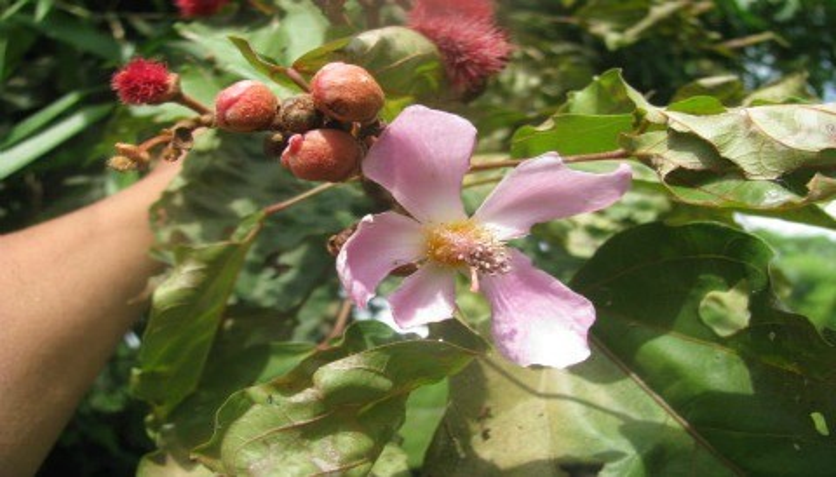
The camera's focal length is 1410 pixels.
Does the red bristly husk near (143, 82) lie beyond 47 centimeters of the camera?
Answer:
no
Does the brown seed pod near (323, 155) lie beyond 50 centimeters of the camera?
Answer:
no
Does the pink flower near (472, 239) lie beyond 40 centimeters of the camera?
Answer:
no
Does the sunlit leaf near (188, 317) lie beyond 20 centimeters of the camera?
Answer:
yes
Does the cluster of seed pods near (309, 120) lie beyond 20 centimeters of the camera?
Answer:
yes
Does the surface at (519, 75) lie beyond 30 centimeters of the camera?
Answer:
yes
